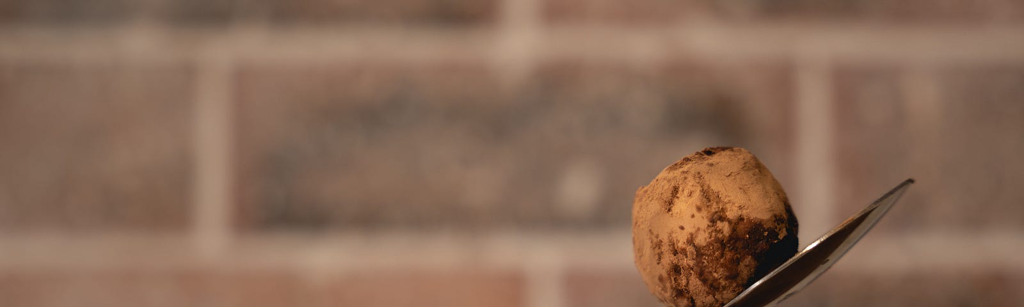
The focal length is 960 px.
1. What's the 3D distance the brick at column 486, row 139 to the point at column 38, row 192 in cm? Number only.
17.2
2. Can you estimate how far the point at column 269, row 67 is from the point at column 80, row 77 in cm? Number only.
7.3
3. How far from the camera would you say the brick at column 486, row 139 is in cm? Number only.
36.3
4. The point at column 269, row 67 — depth in cm? Number only.
36.3
5. Find the distance between the point at column 341, row 258 and the camera. [cm] Number only.
36.2
6. How far back from the lens is the point at column 80, row 77 in cm? Number only.
36.5
7. What is the depth value of the point at column 38, row 192 in cm? Number only.
36.6
